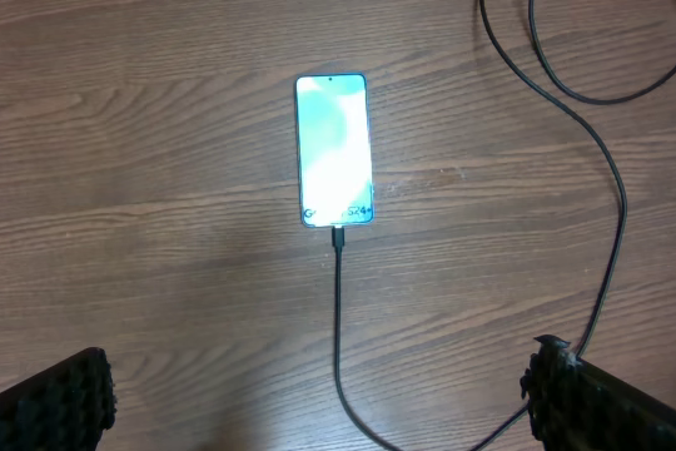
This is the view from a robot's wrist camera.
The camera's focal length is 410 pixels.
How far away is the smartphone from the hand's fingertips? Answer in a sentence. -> The smartphone is located 0.345 m from the end effector's fingertips.
